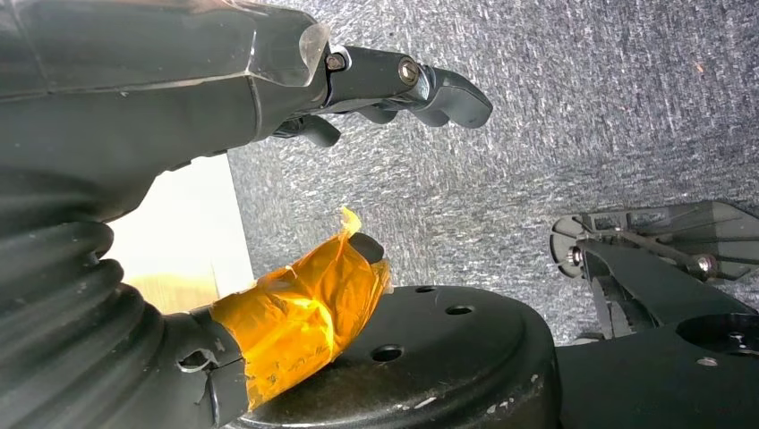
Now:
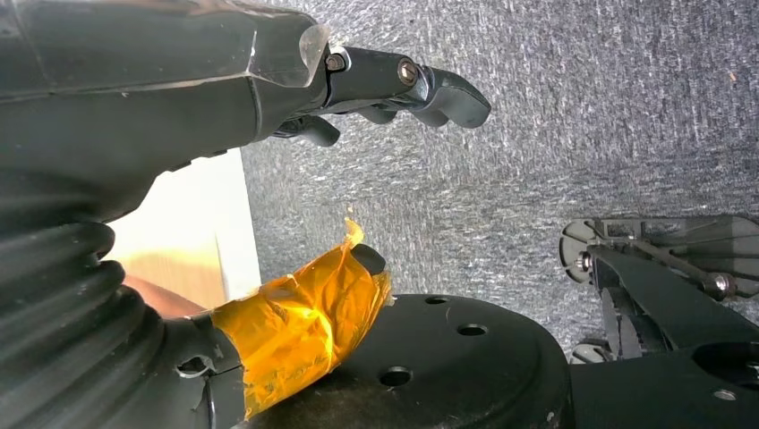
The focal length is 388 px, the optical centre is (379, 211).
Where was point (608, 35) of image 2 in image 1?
[580, 36]
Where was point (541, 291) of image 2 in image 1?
[536, 289]
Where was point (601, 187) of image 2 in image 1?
[585, 182]
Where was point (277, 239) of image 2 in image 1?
[271, 257]
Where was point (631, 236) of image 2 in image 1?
[618, 228]
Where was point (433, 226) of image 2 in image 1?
[426, 232]
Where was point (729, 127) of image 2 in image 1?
[701, 116]
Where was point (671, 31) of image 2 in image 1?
[639, 29]
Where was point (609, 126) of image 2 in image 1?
[589, 123]
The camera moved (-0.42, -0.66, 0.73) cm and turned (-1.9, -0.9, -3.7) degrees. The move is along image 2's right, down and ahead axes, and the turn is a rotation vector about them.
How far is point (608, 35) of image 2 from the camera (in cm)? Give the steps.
In image 1: (580, 36)
Lens distortion: small
Corrected for the turn = (580, 36) rotated by (1.9, 0.9, 3.7) degrees = (603, 33)
Parallax in x = 603 - 608 = -5 px, too small to triangulate
Depth ≈ 53.9 cm
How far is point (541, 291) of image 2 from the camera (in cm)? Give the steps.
In image 1: (536, 289)
Lens distortion: small
Corrected for the turn = (536, 289) rotated by (1.9, 0.9, 3.7) degrees = (537, 286)
Parallax in y = 286 - 291 = -5 px, too small to triangulate
Depth ≈ 68.6 cm
